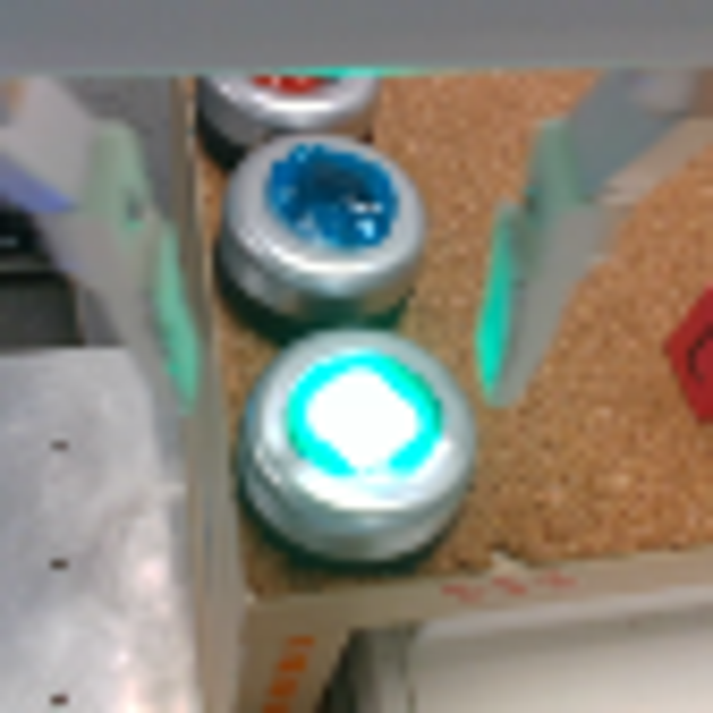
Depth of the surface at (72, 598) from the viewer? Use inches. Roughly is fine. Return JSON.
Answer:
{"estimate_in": 27}
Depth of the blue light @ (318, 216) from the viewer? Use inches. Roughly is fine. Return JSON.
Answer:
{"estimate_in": 11}
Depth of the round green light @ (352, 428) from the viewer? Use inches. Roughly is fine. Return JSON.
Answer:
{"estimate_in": 10}
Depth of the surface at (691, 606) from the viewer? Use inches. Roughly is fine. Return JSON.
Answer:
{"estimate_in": 15}
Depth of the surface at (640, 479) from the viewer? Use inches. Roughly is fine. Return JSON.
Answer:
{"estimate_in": 12}
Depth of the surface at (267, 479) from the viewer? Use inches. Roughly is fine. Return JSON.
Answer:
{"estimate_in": 10}
